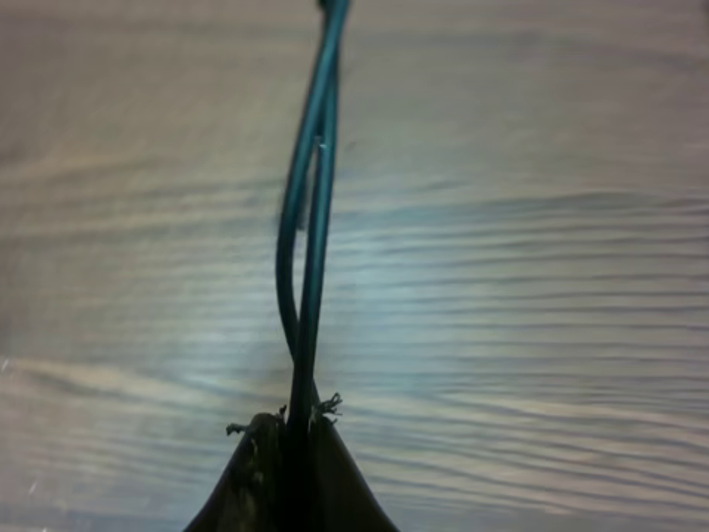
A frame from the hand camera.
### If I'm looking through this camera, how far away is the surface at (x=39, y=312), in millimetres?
Maybe 243 millimetres.

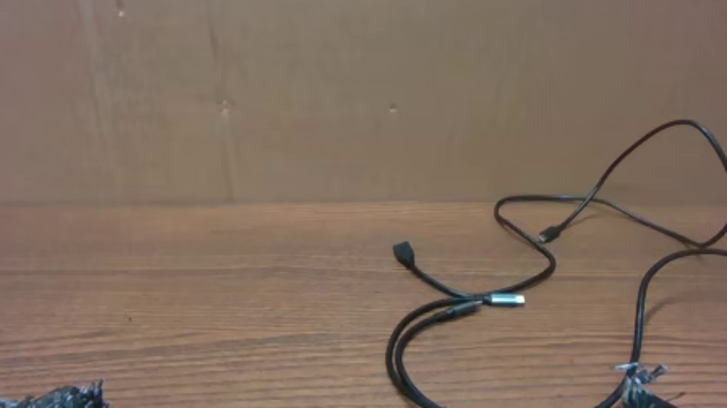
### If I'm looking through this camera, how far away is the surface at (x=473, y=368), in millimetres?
Maybe 363 millimetres.

